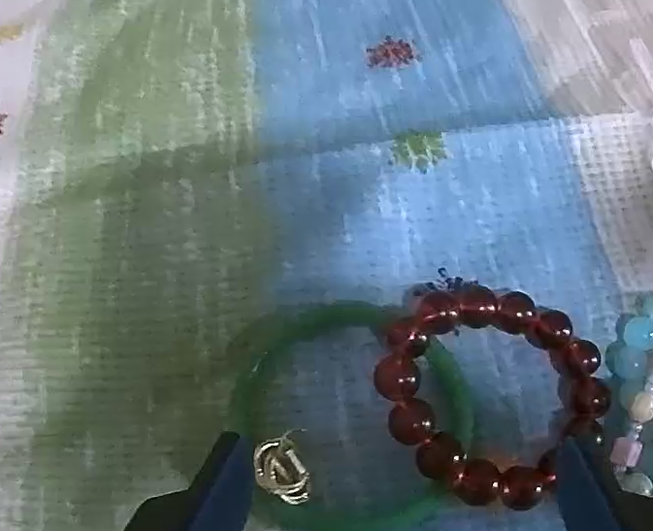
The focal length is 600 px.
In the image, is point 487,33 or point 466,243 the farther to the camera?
point 487,33

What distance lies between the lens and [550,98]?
0.722 ft

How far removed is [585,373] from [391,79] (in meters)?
0.14

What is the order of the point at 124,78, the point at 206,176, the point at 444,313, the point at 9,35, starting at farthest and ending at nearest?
1. the point at 9,35
2. the point at 124,78
3. the point at 206,176
4. the point at 444,313

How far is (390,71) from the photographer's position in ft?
0.76

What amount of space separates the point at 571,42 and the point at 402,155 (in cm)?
10.3

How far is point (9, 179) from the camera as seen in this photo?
21.9cm

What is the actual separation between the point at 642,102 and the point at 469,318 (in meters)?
0.13

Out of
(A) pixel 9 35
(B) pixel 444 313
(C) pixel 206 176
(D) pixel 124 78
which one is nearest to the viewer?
(B) pixel 444 313

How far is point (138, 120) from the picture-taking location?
0.749ft

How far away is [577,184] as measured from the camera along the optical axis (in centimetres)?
20.1

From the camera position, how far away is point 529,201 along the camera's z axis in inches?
7.86

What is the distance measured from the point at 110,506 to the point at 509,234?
15.5cm

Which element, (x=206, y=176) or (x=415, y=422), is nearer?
(x=415, y=422)

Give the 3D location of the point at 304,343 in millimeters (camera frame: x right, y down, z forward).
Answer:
(-7, 24, 183)

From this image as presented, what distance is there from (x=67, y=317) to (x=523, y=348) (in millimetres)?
151

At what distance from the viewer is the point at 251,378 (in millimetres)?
179

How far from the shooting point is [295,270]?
19.4cm

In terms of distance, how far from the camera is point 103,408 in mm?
175

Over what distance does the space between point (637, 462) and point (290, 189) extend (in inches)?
5.73

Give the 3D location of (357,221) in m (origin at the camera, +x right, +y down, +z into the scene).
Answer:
(0.010, -0.015, 0.200)

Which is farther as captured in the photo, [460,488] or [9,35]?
[9,35]

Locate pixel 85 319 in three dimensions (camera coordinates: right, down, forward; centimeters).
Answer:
(-8.2, 1.7, 19.0)
